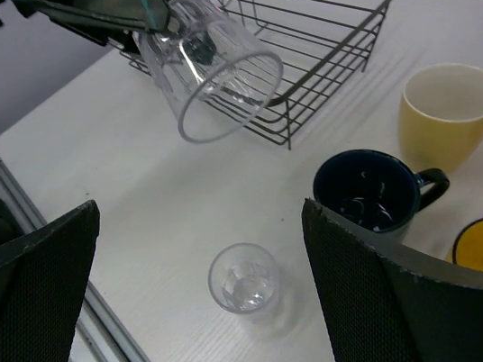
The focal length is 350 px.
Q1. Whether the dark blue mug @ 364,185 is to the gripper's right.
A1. yes

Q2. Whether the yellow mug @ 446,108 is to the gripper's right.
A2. yes

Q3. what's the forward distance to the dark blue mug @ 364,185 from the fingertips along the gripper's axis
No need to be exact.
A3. 13 cm

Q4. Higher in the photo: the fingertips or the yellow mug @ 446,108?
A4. the yellow mug @ 446,108

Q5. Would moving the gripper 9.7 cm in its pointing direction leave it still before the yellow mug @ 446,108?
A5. yes

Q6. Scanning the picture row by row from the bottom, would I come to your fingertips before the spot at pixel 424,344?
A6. no

